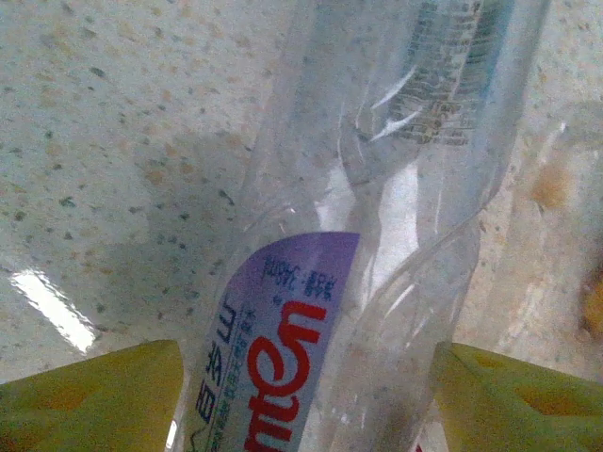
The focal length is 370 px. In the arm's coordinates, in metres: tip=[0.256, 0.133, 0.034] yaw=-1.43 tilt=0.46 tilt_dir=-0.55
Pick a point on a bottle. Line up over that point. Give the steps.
Bottle: at (382, 151)
Where the gripper would land: (283, 323)
Gap right in the picture ≈ 0.031 m
Gap up in the picture ≈ 0.054 m
Picture right, in the arm's axes = (cos(yaw), sin(yaw)) = (cos(-1.43), sin(-1.43)) = (0.140, -0.990)
Picture up, in the arm's axes = (-sin(yaw), cos(yaw)) = (0.990, 0.140)
Move = gap right * picture right + gap up * picture up = 0.031 * (0.140, -0.990) + 0.054 * (0.990, 0.140) = (0.058, -0.023) m
Target = tip + move = (0.256, 0.133) + (0.058, -0.023) = (0.314, 0.110) m
Length of the move = sqrt(0.058^2 + (-0.023)^2) = 0.062 m
Lined up before the move (within 0.02 m)? 0.062 >= 0.02, so no
